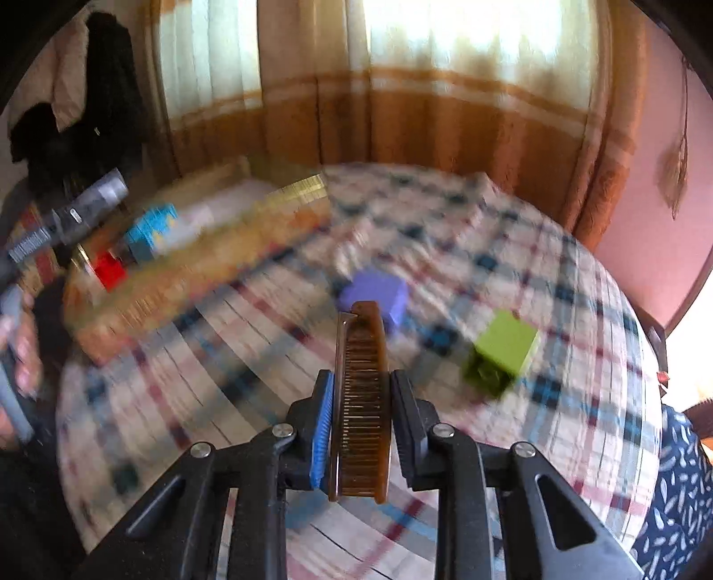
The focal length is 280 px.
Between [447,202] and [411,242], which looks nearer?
[411,242]

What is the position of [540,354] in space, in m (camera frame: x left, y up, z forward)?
(-0.126, -0.032, 0.159)

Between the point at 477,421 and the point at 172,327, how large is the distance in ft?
0.755

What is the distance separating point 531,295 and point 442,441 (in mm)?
185

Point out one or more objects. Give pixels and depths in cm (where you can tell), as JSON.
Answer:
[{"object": "checked tablecloth", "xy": [535, 250], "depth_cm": 23.8}, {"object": "purple cube", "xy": [379, 295]}, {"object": "brown toothed comb", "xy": [363, 393], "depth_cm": 10.6}]

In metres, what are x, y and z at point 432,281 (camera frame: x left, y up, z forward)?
(-0.059, 0.021, 0.215)

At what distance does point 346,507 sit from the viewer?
0.343 feet

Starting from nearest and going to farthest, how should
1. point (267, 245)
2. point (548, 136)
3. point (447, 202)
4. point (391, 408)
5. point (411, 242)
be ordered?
1. point (391, 408)
2. point (267, 245)
3. point (411, 242)
4. point (447, 202)
5. point (548, 136)

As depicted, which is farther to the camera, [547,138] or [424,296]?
[547,138]

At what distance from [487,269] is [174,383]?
0.266m

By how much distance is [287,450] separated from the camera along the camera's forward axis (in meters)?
0.068

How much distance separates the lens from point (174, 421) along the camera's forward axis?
0.132 meters

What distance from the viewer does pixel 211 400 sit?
14.6 cm

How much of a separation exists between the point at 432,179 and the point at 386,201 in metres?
0.099

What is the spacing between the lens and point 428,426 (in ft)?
0.250

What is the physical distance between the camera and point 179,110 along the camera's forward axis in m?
0.831

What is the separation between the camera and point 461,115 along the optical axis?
0.475 meters

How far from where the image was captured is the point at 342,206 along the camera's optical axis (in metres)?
0.308
